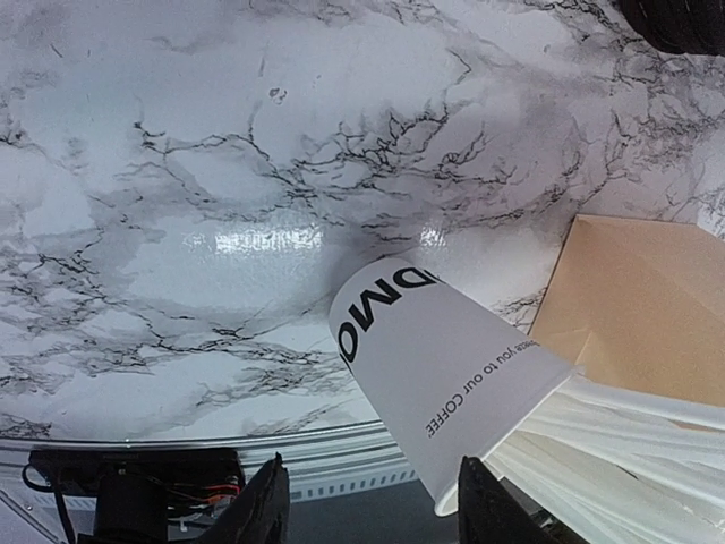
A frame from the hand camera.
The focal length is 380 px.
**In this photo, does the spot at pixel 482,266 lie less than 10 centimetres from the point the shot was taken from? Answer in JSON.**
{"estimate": false}

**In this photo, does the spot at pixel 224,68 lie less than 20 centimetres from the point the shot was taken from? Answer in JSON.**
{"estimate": true}

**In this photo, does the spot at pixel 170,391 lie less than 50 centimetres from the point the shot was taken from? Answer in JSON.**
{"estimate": true}

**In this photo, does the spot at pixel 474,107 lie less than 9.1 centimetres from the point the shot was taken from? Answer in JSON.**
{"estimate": false}

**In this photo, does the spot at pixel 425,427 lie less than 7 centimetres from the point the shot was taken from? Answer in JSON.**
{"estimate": false}

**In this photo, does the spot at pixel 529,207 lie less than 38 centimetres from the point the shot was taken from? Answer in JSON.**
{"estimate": true}

